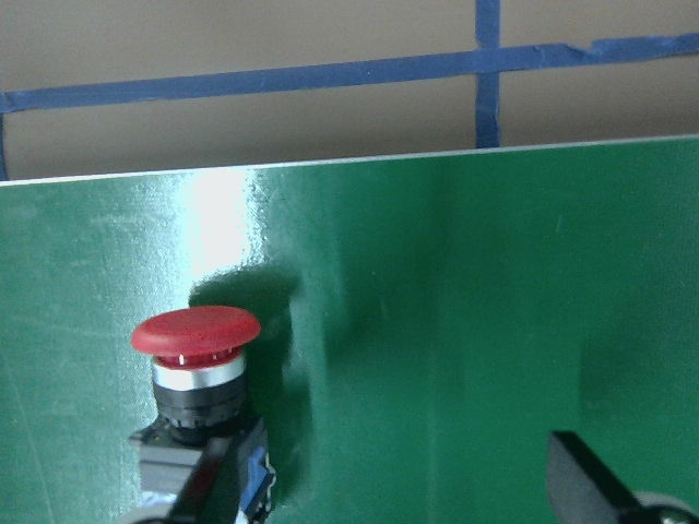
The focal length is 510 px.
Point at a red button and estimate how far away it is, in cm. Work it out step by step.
Position in the image: (204, 330)
Opposite edges: (133, 346), (257, 318)
Size in the image = sqrt((257 - 133)^2 + (346 - 318)^2) = 127 px
Physical size: about 3.8 cm
Depth = focal length * physical size / size in the image = 510 * 3.8 / 127 = 15.3 cm
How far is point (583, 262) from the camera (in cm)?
15.6
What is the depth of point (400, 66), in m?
0.220
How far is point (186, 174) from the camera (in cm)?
17.1
